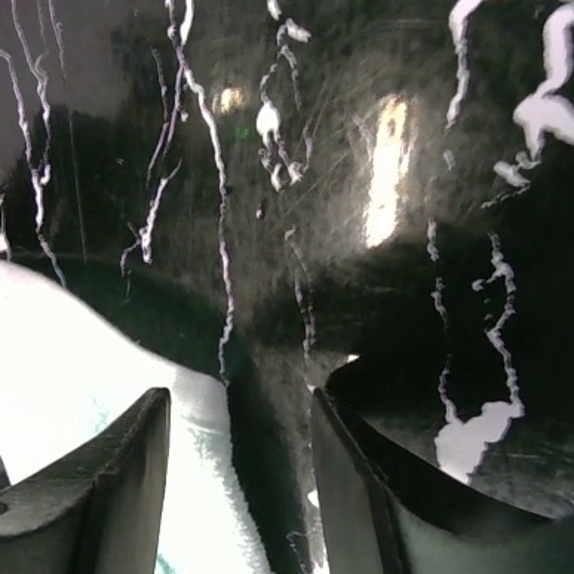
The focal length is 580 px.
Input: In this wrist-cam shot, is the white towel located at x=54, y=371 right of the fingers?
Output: no
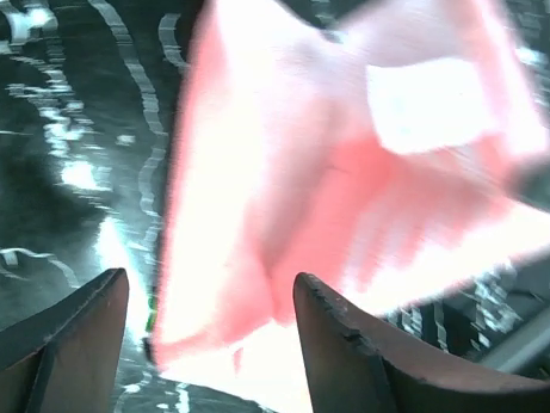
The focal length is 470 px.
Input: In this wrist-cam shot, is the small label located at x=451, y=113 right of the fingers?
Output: yes
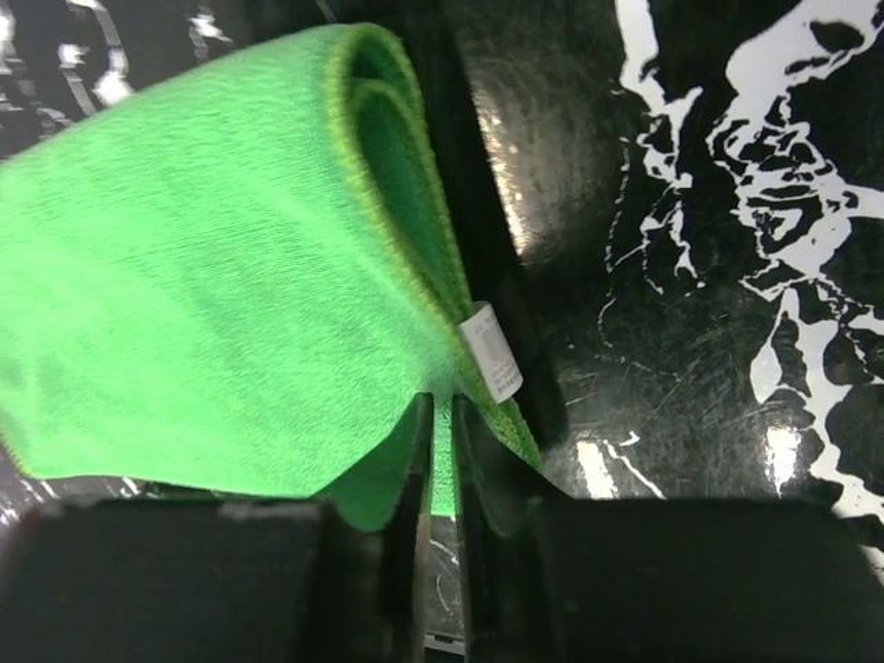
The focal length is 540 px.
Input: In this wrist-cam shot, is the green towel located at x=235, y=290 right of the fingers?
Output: no
